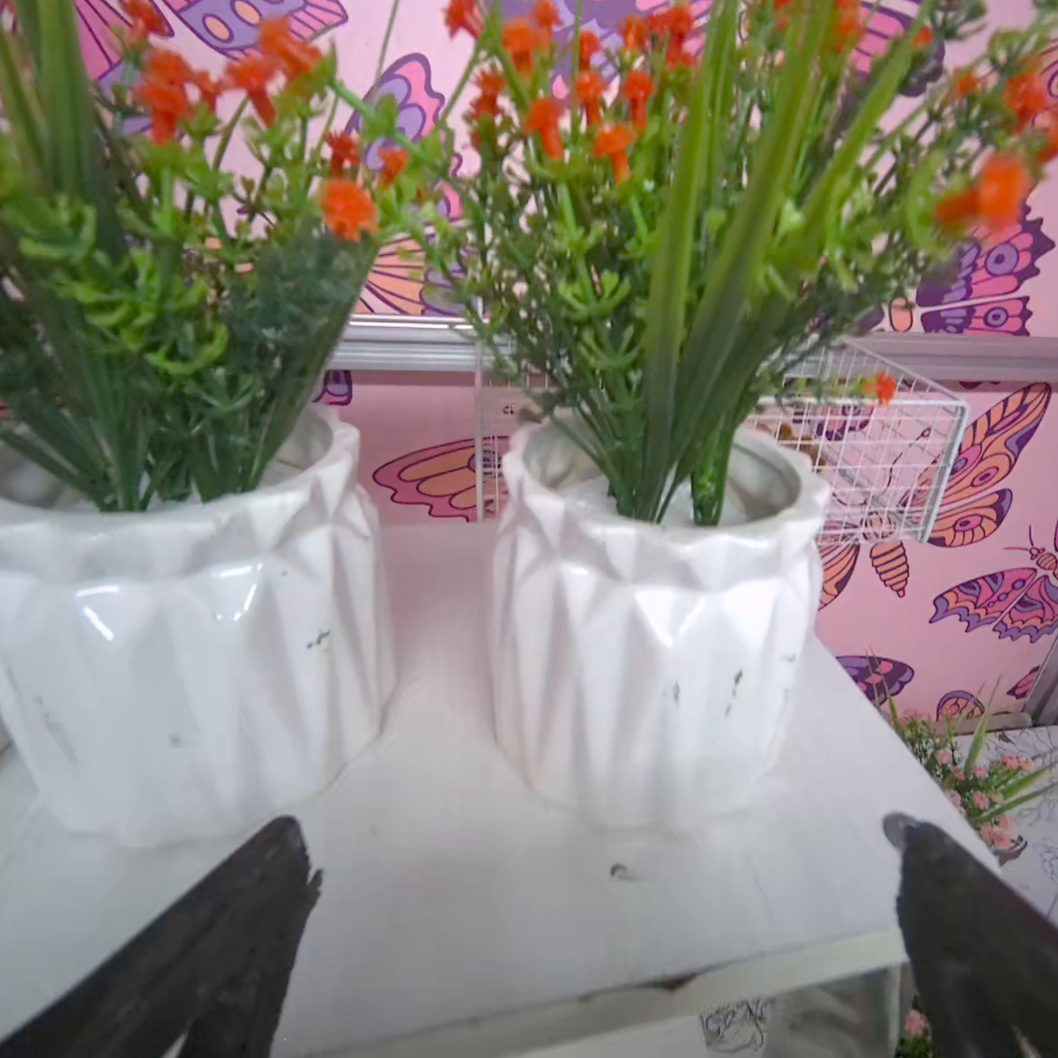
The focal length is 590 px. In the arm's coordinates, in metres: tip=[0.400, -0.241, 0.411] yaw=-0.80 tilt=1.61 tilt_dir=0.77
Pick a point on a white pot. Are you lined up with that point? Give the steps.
White pot: pixel (178, 641)
Going straight down, the gripper lands at: (585, 1044)
Gap right in the image ≈ -0.089 m
Gap up in the image ≈ 0.036 m
Image right, in the arm's axes = (cos(yaw), sin(yaw)) = (cos(-0.80), sin(-0.80)) = (0.697, -0.717)
Image up, in the arm's axes = (-sin(yaw), cos(yaw)) = (0.717, 0.697)
Move = gap right × image right + gap up × image up = -0.089 × (0.697, -0.717) + 0.036 × (0.717, 0.697) = (-0.036, 0.089) m
Goal = tip + move = (0.400, -0.241) + (-0.036, 0.089) = (0.364, -0.152) m
Length of the move = √((-0.036)² + 0.089²) = 0.096 m
Lined up (within 0.02 m)? 0.096 ≥ 0.02, so no
